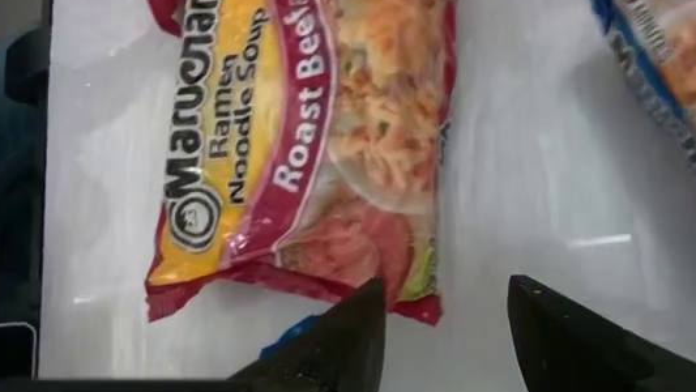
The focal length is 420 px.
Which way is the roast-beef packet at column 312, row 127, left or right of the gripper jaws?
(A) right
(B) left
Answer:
B
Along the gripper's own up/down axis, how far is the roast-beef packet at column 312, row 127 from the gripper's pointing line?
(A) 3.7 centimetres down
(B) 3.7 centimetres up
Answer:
B
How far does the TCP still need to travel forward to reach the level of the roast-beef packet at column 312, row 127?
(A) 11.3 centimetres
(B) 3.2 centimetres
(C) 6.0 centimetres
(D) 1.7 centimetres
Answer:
B
